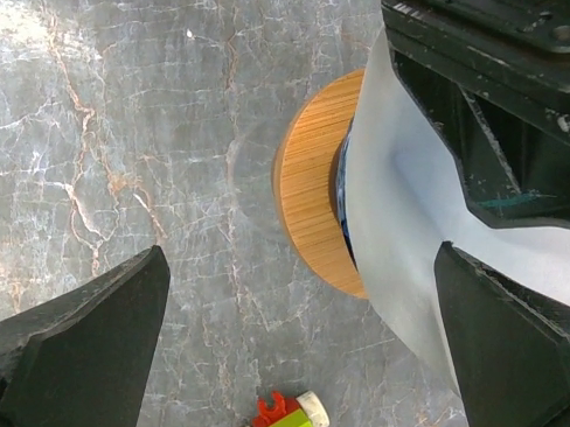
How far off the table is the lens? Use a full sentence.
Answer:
The camera is 34 cm above the table.
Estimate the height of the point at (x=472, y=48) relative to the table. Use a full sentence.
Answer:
Relative to the table, the height of the point at (x=472, y=48) is 26 cm.
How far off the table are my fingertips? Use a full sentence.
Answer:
The tool tip's height over the table is 20 cm.
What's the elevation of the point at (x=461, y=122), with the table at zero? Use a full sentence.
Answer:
Measured up from the table, the point at (x=461, y=122) is at 22 cm.
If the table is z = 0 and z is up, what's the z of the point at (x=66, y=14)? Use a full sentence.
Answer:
The point at (x=66, y=14) is 0 cm above the table.
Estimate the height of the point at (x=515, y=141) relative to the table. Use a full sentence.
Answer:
Relative to the table, the height of the point at (x=515, y=141) is 24 cm.
